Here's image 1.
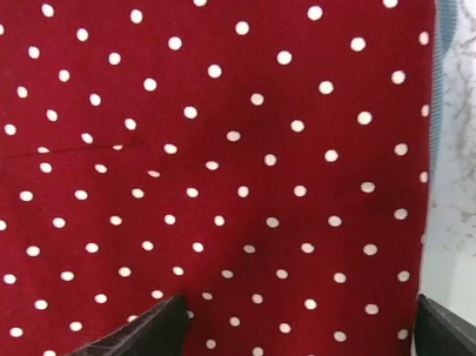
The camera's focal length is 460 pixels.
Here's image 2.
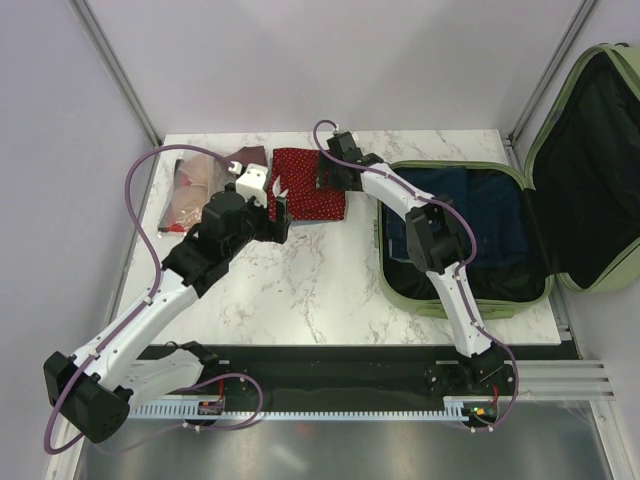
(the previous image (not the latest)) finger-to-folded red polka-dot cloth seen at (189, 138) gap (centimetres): 6.3
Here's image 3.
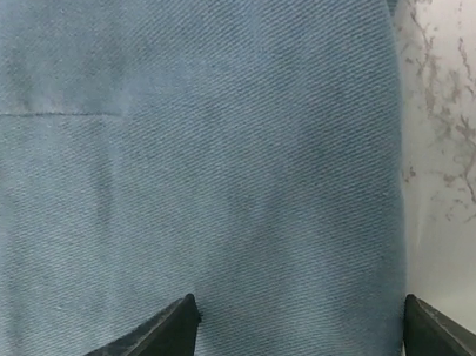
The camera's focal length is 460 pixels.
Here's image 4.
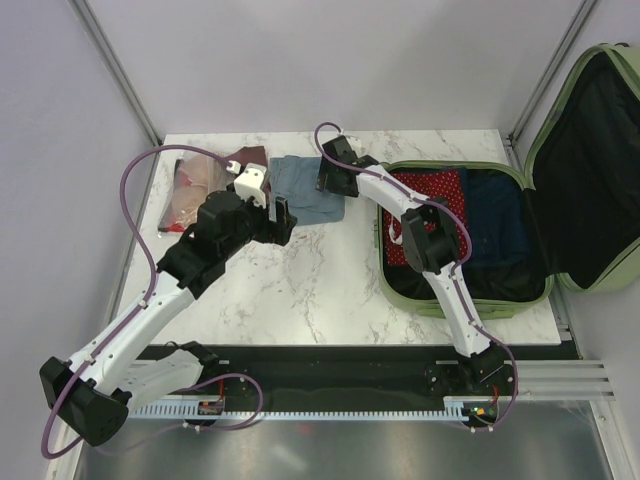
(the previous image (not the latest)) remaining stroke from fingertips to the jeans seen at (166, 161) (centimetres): 2.9
